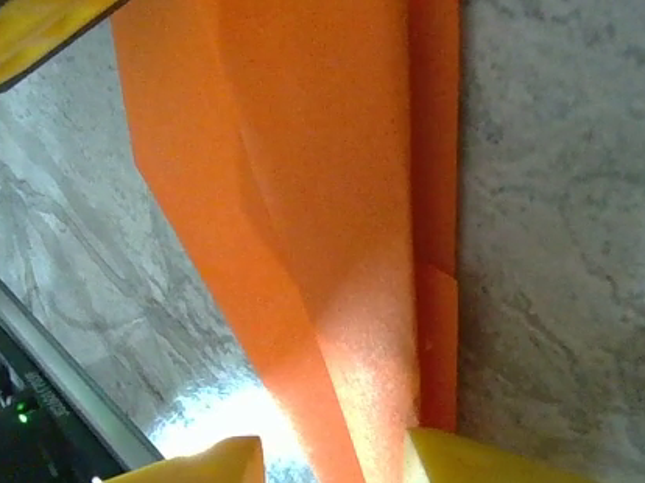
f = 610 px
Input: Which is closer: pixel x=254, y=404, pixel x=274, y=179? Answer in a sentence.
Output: Between pixel x=254, y=404 and pixel x=274, y=179, the one more in the foreground is pixel x=274, y=179.
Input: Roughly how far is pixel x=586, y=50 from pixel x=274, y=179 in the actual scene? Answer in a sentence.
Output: The direct distance between pixel x=586, y=50 and pixel x=274, y=179 works out to 54 millimeters.
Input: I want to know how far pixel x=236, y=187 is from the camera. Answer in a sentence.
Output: Relative to the camera, pixel x=236, y=187 sits at a depth of 118 millimeters.
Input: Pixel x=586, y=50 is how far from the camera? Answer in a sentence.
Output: Seen from the camera, pixel x=586, y=50 lies at a depth of 64 millimeters.
